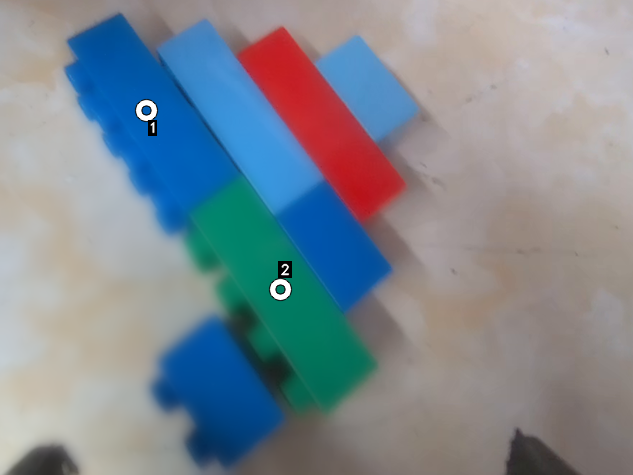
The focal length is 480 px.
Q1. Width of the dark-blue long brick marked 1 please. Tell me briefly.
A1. About 2.8 cm, judging by the image.

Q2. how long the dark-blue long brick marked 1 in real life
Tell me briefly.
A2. It's about 6.5 cm long.

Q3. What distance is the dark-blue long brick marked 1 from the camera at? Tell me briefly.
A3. Around 14.7 cm.

